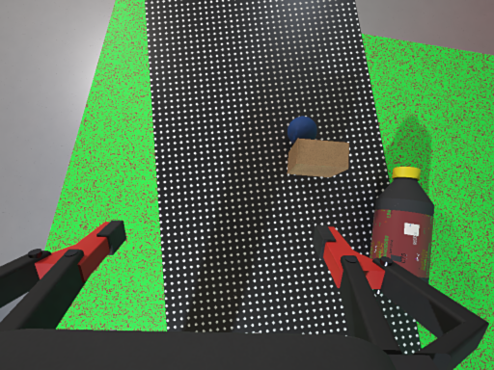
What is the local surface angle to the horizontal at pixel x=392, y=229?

About 48°.

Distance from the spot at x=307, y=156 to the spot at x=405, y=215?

About 0.13 m.

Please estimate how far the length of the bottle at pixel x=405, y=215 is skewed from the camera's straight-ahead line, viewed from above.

About 10°.

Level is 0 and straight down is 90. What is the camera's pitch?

About 83°.

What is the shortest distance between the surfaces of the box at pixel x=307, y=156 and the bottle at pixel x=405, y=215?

About 0.06 m.

